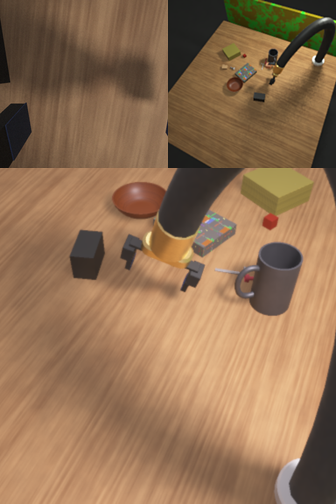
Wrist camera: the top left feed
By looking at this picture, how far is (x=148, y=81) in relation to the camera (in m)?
0.143

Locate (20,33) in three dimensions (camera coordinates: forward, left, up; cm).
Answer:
(18.5, 6.8, 5.5)

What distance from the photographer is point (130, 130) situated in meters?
0.153

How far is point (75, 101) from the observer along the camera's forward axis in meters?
0.170

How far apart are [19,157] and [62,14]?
0.171 metres

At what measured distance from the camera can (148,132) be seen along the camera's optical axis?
0.483 ft

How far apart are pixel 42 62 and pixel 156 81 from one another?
11.6 centimetres

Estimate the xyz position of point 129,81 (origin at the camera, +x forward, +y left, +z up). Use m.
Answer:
(0.149, -0.042, 0.002)

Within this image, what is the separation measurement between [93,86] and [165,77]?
2.57 inches

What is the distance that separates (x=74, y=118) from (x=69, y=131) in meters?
0.016

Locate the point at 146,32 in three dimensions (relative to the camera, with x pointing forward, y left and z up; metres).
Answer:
(0.139, -0.053, 0.044)

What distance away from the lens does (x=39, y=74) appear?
0.182 meters

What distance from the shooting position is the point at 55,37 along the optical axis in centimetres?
17.1

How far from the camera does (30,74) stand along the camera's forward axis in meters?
0.186

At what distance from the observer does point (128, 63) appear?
0.147m

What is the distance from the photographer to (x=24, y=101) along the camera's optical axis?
194 millimetres
